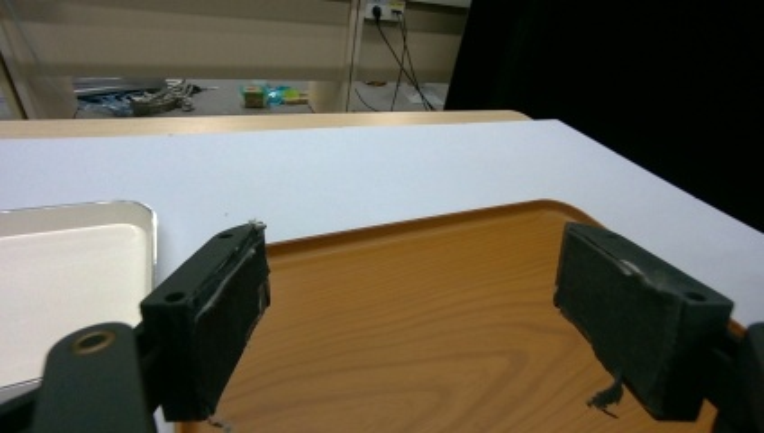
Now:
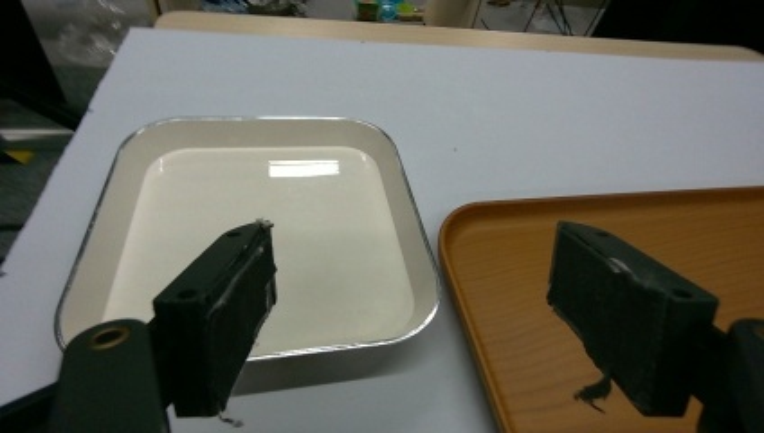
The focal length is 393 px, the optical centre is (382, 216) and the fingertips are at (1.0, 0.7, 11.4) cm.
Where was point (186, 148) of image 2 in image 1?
out of view
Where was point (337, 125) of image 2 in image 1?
[110, 206]
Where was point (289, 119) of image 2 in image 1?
[60, 207]
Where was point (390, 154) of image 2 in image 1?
[150, 225]
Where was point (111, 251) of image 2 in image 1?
out of view
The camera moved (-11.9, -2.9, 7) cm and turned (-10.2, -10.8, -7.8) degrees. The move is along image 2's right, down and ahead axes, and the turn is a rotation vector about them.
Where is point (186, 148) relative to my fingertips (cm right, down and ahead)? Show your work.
Same point in image 1: out of view, so can't triangulate
Estimated depth ~ 24.9 cm
Right of the camera = (x - centre x) * depth / focal length = (186 - 382) * 24.9 / 393 = -12.4 cm
Down from the camera = (y - centre y) * depth / focal length = (148 - 216) * 24.9 / 393 = -4.3 cm
From the fingertips = (right, down, depth) - fingertips = (-12.4, -4.3, 24.9) - (1.0, 0.7, 11.4) = (-13.4, -5.0, 13.5) cm
Between the fingers? no
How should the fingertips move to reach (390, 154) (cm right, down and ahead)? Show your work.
Same point in image 1: (150, 225)
Lens distortion: small
Corrected for the turn = (150, 225) rotated by (10.2, 10.8, 7.8) degrees = (243, 132)
Parallax in x = 243 - 390 = -147 px
Pixels from centre = 243 - 382 = -139 px
Depth = (focal length * move right - pixels from centre * move ahead) / parallax = (393 * (-11.9) - (-139) * 7) / (-147) = (-4676.7 - (-973)) / (-147) = -3703.7 / (-147) = 25.2 cm
Right of the camera = (x - centre x) * depth / focal length = (390 - 382) * 25.2 / 393 = 0.5 cm
Down from the camera = (y - centre y) * depth / focal length = (154 - 216) * 25.2 / 393 = -4.0 cm
From the fingertips = (right, down, depth) - fingertips = (0.5, -4.0, 25.2) - (1.0, 0.7, 11.4) = (-0.5, -4.7, 13.8) cm
Between the fingers? no
